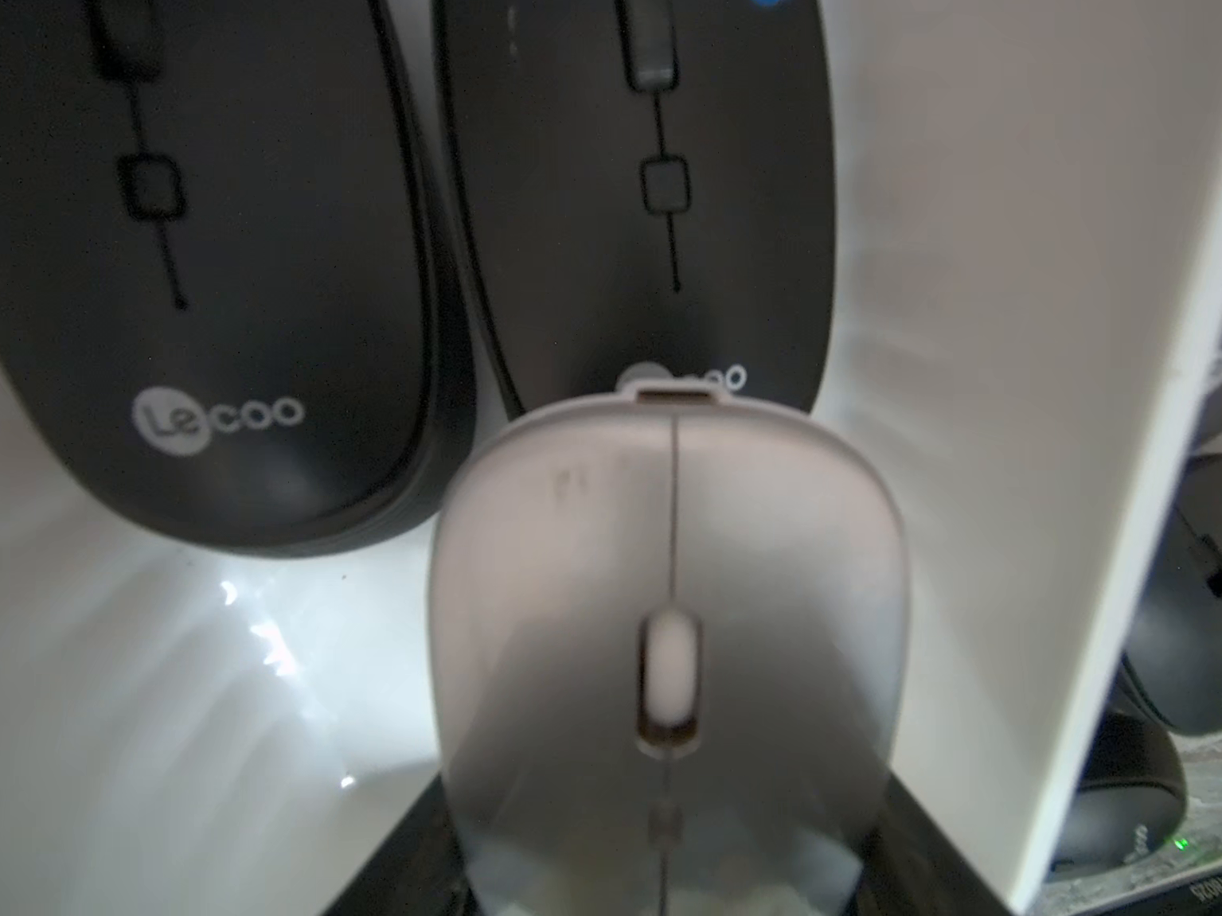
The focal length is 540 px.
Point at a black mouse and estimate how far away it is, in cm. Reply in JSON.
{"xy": [638, 105], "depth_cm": 7.2}
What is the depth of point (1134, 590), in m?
0.07
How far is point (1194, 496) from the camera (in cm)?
14.3
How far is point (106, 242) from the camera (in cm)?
6.7
